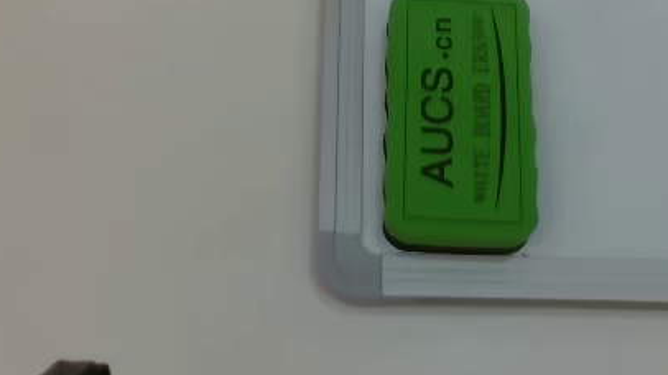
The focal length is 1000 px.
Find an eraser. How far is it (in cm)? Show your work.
Pixel: (459, 119)
Opposite edges: (386, 119), (533, 121)
Apparent span = sqrt((533 - 386)^2 + (121 - 119)^2) = 147 px
True span ≈ 5.6 cm
Distance = focal length * true span / apparent span = 1000 * 5.6 / 147 = 38.1 cm
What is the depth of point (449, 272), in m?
0.38
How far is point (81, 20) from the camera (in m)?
0.41
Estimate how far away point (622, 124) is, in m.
0.41
